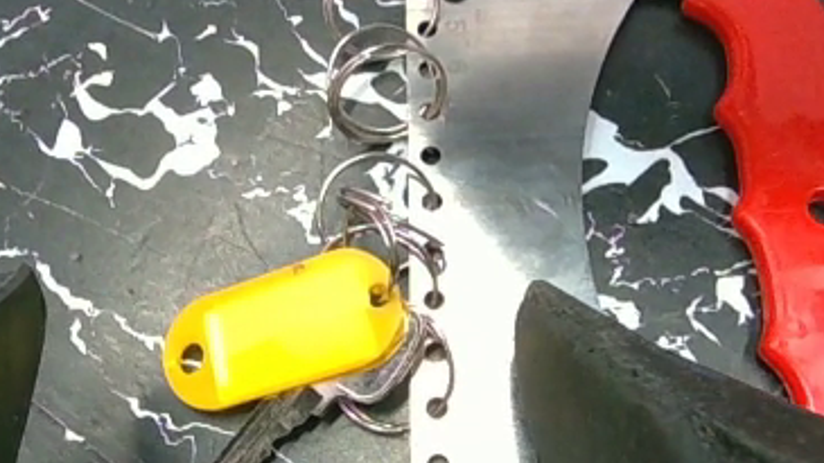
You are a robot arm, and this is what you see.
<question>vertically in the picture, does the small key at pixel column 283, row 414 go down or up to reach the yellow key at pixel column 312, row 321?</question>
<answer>Up.</answer>
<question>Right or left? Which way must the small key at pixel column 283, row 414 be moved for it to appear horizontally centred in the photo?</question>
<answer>Right.</answer>
